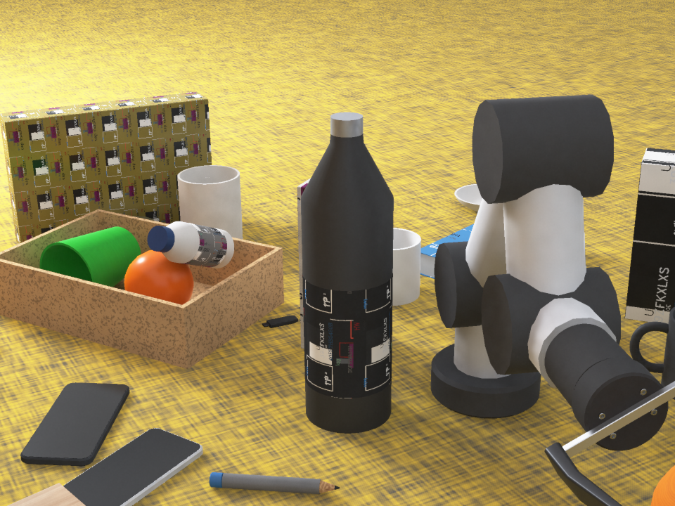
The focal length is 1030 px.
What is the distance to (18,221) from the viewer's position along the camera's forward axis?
4.768ft

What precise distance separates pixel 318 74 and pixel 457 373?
158.7 centimetres

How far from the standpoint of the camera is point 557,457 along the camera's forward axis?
722mm

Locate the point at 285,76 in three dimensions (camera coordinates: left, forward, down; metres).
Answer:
(0.126, 2.526, -0.433)

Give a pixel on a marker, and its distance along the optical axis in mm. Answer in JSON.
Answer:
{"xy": [270, 483], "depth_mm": 928}

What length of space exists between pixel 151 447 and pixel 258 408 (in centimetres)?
12.8

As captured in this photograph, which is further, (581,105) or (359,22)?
(359,22)

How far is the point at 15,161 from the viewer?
1.42 metres

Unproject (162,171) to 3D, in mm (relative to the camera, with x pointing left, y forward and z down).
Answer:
(258, 1518, -120)

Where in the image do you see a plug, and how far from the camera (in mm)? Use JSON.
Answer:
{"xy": [280, 321], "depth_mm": 1247}

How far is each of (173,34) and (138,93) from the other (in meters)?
0.75

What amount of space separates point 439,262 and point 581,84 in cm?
148.9

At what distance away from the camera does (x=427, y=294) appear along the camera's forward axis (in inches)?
52.30

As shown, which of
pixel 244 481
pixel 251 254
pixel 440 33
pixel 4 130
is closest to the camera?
pixel 244 481

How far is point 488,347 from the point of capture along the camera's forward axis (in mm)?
917

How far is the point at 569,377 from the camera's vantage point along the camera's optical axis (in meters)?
0.78

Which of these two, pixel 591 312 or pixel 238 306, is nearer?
pixel 591 312

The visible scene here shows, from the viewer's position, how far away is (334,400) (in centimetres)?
101.3

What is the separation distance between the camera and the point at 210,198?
1.42m
